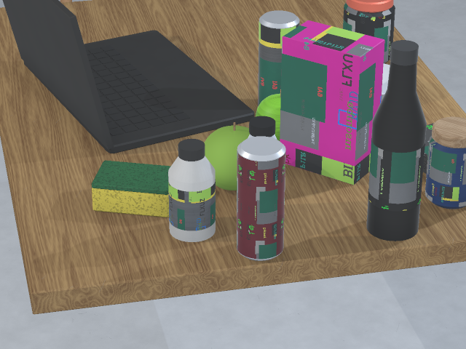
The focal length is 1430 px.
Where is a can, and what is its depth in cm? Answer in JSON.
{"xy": [261, 198], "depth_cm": 155.6}
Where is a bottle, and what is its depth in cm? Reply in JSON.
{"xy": [191, 193], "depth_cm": 160.3}
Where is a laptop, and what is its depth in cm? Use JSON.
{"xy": [126, 78], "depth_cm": 198.7}
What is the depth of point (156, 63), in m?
2.03
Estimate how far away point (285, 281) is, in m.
1.61
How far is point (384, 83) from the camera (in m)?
1.99
